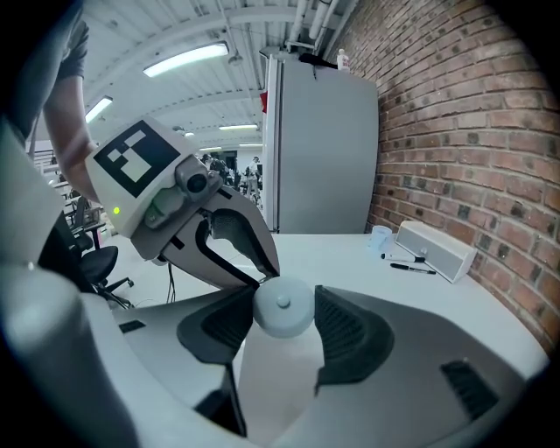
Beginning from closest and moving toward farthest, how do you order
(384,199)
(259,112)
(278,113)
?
(278,113) → (384,199) → (259,112)

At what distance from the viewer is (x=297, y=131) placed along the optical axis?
49.1cm

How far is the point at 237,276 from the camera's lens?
4.32 inches

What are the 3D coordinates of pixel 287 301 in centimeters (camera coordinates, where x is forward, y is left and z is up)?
(9.1, -0.4, -6.0)

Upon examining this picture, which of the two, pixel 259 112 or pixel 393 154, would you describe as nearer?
pixel 393 154

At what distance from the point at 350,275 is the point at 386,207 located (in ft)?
1.775

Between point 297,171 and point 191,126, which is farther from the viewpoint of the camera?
point 191,126

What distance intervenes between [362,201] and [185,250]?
73.1 centimetres

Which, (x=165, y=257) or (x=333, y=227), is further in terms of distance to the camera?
(x=333, y=227)

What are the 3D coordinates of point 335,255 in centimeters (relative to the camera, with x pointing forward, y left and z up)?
(33.8, -14.3, -8.8)

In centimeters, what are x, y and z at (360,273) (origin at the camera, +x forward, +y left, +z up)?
(26.5, -17.8, -11.6)

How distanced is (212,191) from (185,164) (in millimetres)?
36

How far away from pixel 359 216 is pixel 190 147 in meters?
0.738

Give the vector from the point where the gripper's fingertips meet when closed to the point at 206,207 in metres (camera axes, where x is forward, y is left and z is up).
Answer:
(0.010, 0.066, 0.067)

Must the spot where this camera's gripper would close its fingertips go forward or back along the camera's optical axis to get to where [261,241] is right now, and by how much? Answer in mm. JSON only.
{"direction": "forward", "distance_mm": 26}

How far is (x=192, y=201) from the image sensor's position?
4.13 inches

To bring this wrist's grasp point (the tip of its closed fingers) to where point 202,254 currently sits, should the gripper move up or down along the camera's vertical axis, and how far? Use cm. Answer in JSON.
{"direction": "up", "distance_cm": 2.6}

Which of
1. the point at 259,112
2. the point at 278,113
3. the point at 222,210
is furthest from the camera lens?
the point at 259,112

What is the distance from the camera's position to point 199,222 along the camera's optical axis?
0.359 feet

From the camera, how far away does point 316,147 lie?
519 millimetres

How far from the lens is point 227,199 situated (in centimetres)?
13.0

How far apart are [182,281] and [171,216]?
0.243 meters

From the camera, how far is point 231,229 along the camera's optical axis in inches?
5.83

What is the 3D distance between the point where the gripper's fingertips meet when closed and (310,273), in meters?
0.190

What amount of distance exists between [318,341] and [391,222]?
2.163 feet

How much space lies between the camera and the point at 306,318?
83 mm

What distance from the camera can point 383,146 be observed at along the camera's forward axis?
551 mm
